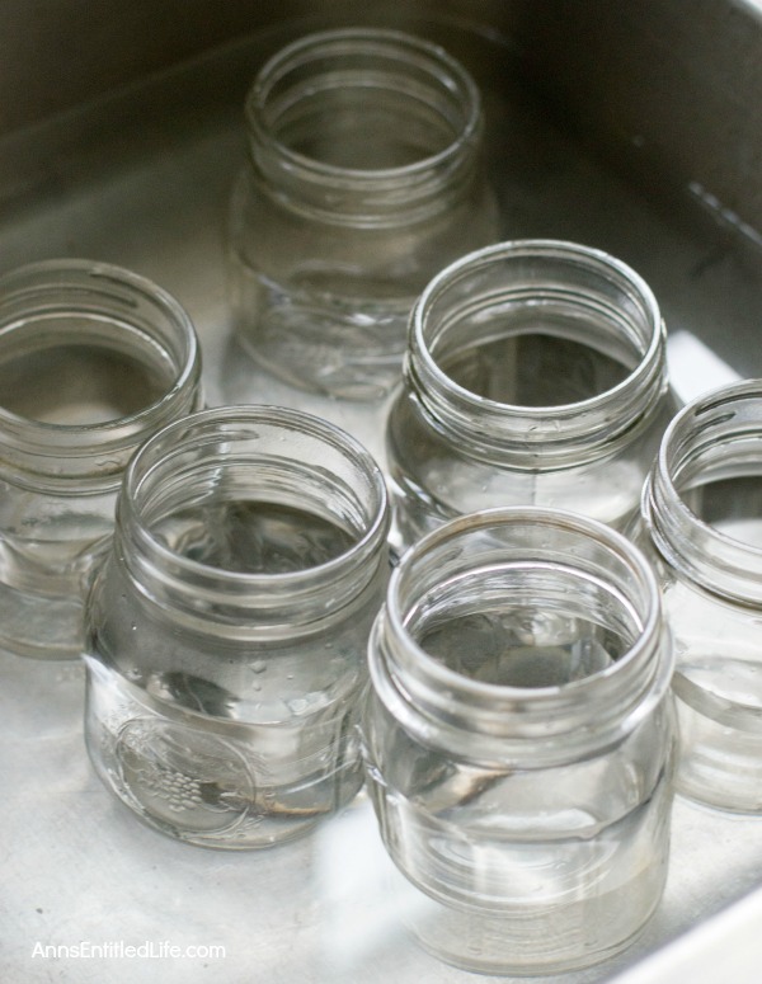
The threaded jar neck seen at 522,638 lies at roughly sixty-seven centimetres from the camera.
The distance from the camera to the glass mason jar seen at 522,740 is fifty-eight centimetres.
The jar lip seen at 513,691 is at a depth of fifty-eight centimetres.
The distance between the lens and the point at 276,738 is sixty-four centimetres.
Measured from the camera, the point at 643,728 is sixty-one centimetres away.
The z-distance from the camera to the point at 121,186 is eighty-five centimetres.
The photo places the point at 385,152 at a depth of eighty-five centimetres.
